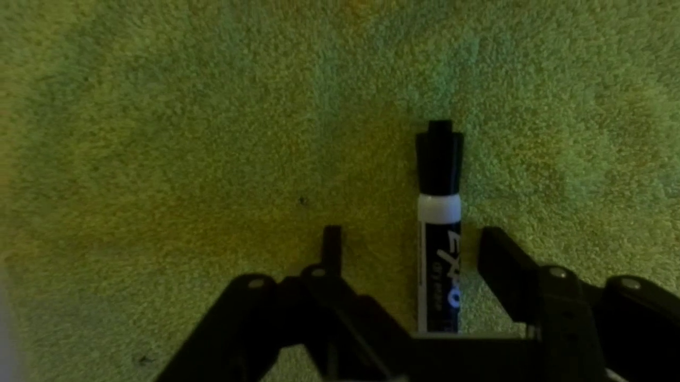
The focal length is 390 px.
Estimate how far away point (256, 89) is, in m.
0.151
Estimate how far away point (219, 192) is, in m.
0.160
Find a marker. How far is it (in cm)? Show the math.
Position in the image: (438, 142)
Edges: (419, 226), (460, 226)
Size in the image = 460 − 419 = 41 px
Actual size ≈ 1.5 cm
Distance from the camera = focal length × actual size / size in the image = 390 × 1.5 / 41 = 14.3 cm
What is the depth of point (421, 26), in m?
0.145
